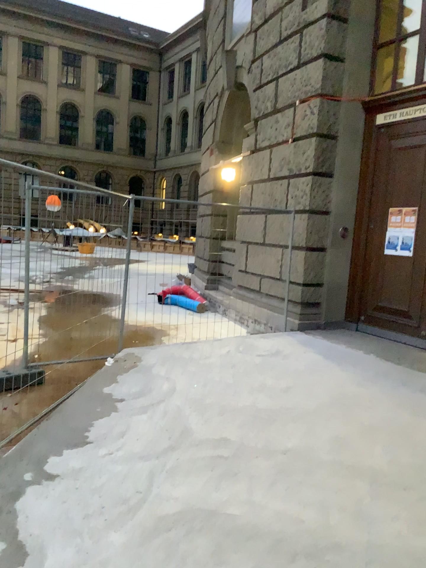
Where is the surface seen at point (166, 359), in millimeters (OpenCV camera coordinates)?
(-470, 838, 4836)

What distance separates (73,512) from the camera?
2.35 metres

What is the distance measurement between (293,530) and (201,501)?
1.60 feet

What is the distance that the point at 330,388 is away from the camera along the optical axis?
422cm

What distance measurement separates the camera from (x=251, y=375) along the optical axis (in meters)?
4.49

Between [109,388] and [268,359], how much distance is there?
1775 mm

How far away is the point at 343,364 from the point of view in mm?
4883

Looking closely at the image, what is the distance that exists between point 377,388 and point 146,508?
2.61m

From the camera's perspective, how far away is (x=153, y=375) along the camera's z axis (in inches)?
172

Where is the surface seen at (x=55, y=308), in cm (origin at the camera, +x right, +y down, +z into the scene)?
(-125, 24, 376)

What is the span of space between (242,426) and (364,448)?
0.84 metres

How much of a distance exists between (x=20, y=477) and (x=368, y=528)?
1.88 m

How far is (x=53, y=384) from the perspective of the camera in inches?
156

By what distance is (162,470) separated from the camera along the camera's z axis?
9.08 feet

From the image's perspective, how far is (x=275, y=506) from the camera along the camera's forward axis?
2.48 metres

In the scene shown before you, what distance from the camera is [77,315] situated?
4109 mm

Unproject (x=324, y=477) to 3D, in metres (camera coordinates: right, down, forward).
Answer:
(0.66, 1.18, 2.79)
